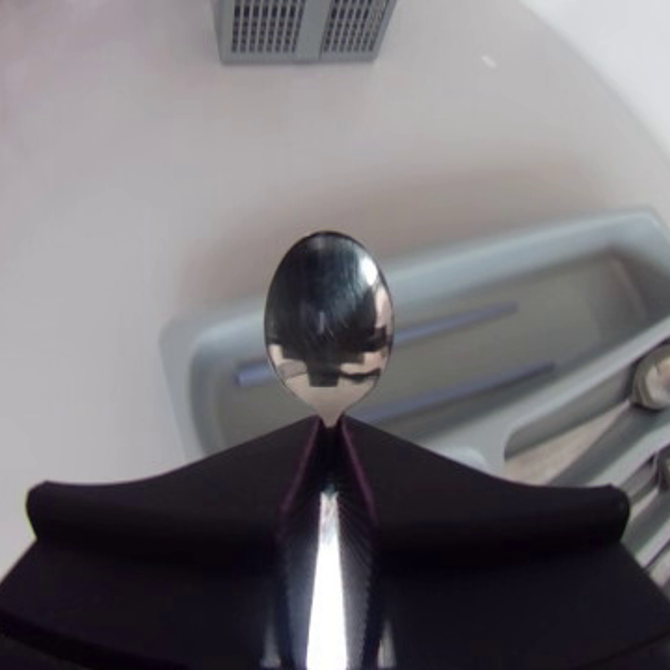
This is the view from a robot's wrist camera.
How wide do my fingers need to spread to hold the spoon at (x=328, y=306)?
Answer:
3.7 cm
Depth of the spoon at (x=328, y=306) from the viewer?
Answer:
10.1 cm
